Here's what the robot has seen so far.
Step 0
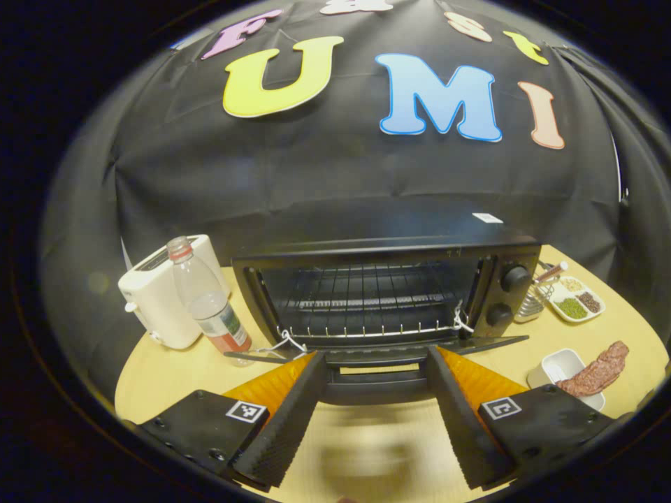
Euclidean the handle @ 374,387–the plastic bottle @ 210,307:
22.1 cm
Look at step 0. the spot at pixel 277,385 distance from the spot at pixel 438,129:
61.8 cm
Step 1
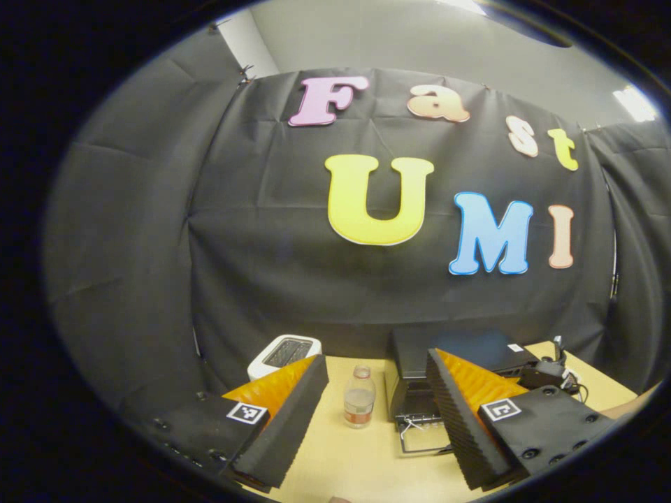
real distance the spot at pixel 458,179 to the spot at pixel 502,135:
36.1 cm
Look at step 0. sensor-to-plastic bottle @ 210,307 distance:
24.2 cm
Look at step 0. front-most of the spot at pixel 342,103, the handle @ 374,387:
the handle @ 374,387
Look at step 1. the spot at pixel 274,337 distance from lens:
75.9 cm
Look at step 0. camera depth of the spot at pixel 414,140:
46.0 cm
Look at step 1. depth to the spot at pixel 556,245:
59.7 cm
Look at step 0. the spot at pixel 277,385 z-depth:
9.5 cm
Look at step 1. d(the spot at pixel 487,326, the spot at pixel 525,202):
58.4 cm
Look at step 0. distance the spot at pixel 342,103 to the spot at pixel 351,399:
60.4 cm
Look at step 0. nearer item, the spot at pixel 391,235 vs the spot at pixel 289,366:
the spot at pixel 289,366
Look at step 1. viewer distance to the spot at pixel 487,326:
66.1 cm
